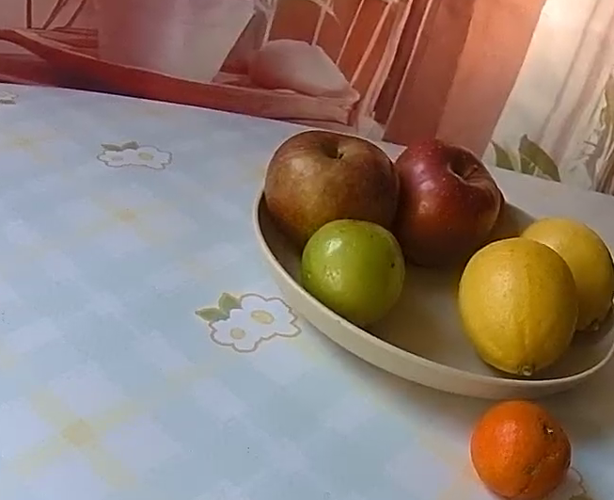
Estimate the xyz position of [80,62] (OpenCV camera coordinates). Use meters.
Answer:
(-0.203, -0.176, 0.605)

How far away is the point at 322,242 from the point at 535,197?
0.967 ft

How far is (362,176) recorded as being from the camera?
330 mm

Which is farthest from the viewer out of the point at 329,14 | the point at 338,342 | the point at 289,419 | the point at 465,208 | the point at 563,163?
the point at 563,163

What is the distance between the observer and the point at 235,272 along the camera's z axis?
34.0 centimetres

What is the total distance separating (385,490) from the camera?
24.5 centimetres

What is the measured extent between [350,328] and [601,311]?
0.470 ft

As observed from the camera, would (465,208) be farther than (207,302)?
Yes

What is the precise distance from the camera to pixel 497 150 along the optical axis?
0.701 metres

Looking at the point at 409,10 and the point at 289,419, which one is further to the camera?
the point at 409,10

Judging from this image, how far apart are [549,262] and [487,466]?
0.102m

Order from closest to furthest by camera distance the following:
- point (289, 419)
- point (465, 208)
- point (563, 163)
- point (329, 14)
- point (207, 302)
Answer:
1. point (289, 419)
2. point (207, 302)
3. point (465, 208)
4. point (329, 14)
5. point (563, 163)

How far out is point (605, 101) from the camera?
26.35 inches

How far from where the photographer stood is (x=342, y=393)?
0.285 m

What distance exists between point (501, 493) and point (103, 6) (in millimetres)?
516

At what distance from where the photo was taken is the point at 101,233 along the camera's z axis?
13.52 inches

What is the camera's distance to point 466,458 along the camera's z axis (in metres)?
0.269

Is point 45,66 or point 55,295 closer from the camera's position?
point 55,295

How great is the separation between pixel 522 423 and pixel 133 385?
0.148 metres

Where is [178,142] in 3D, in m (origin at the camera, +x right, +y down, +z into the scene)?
(-0.083, -0.071, 0.453)

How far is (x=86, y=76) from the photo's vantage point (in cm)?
61.2

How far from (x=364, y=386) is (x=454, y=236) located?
0.323 ft

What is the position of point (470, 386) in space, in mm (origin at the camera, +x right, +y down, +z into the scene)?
(66, 54, 276)
